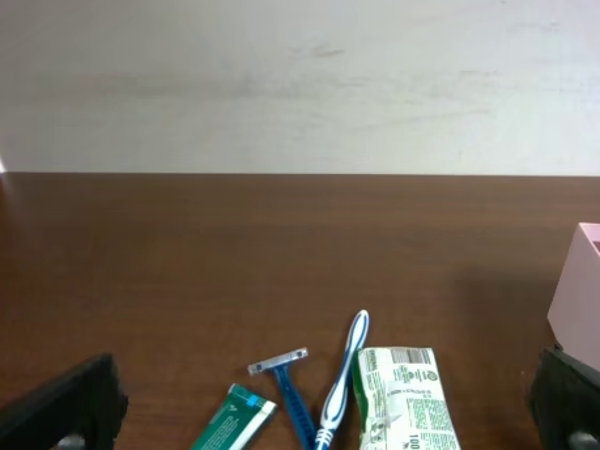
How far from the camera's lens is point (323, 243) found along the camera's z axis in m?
0.466

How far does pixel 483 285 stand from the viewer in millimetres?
387

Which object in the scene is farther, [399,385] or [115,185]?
[115,185]

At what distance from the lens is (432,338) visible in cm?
33.5

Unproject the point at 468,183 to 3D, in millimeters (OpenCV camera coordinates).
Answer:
(240, -58, 585)

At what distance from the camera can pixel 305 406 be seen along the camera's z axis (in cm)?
28.8

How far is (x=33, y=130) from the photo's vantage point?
0.659m

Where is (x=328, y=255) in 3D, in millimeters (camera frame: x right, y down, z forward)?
(31, 32, 445)

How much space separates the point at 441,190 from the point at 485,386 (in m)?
0.327

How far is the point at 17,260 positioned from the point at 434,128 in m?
0.528

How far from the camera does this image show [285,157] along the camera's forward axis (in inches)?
24.87

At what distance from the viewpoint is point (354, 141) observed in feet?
1.989

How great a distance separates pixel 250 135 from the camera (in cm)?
62.0

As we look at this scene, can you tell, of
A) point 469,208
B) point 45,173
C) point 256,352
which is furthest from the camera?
point 45,173

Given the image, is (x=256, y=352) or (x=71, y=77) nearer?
(x=256, y=352)

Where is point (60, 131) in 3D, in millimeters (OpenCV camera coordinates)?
(-354, -139, 655)

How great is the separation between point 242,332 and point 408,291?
0.505 ft

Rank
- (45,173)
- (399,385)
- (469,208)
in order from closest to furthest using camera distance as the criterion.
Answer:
1. (399,385)
2. (469,208)
3. (45,173)

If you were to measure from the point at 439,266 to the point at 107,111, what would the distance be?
20.07 inches

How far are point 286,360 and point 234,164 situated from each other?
39.3cm

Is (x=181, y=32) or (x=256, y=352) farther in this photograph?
(x=181, y=32)

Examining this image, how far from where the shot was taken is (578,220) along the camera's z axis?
1.572 feet

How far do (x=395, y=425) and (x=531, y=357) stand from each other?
0.142 meters
